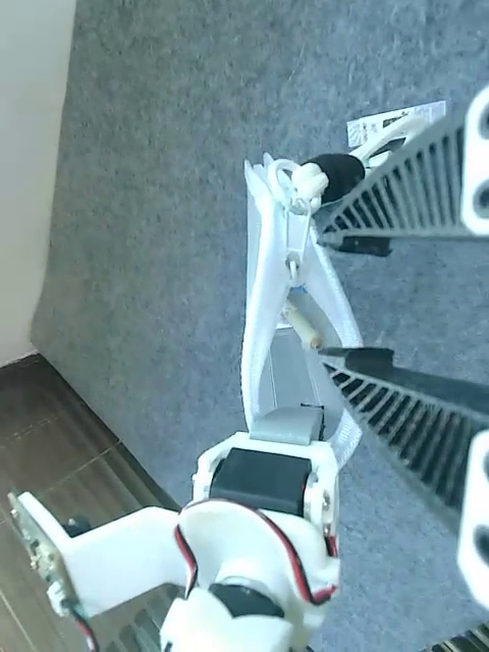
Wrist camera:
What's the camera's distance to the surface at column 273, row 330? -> roughly 17 centimeters
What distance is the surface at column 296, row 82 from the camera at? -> roughly 32 centimeters
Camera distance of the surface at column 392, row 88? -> roughly 28 centimeters
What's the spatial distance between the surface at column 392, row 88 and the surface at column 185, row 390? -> roughly 36 centimeters
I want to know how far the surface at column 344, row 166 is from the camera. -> roughly 18 centimeters
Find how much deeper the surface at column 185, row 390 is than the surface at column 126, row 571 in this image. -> roughly 35 centimeters
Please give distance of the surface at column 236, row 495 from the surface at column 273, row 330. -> roughly 6 centimeters
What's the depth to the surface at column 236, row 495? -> roughly 15 centimeters
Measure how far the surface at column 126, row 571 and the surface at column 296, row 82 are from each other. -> roughly 30 centimeters
